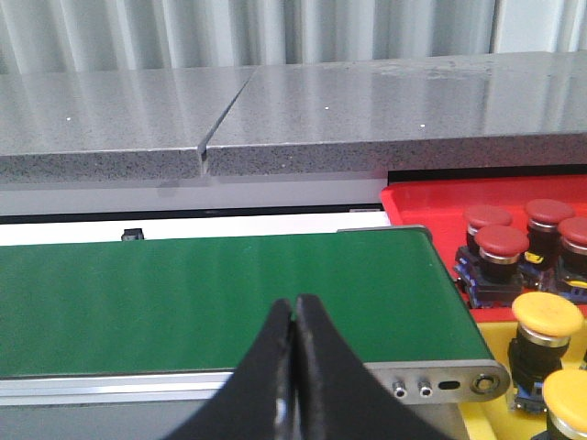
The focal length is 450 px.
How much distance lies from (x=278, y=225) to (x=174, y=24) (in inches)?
28.74

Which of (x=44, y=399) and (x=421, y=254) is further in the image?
(x=421, y=254)

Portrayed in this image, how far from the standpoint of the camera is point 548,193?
54.3 cm

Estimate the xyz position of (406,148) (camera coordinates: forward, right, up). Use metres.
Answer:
(0.519, 0.133, 0.070)

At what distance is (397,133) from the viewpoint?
0.537 meters

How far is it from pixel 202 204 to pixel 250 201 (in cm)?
6.3

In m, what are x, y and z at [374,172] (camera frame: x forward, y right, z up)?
(0.544, 0.101, 0.044)

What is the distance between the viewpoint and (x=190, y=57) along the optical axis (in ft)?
3.640

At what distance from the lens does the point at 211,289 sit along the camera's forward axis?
0.320 meters

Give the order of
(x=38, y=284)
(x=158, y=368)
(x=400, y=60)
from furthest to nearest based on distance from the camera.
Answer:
(x=400, y=60), (x=38, y=284), (x=158, y=368)

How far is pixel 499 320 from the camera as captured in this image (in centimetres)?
33.2

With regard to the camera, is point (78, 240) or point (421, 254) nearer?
point (421, 254)

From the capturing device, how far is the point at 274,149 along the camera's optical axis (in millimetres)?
526

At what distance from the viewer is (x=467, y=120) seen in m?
0.568

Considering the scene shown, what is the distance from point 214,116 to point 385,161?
0.868 ft

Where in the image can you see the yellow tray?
[490,416]

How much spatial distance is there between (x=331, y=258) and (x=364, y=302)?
59 millimetres

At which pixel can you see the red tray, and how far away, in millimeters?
(422,203), 551 millimeters

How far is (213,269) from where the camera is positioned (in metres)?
0.344
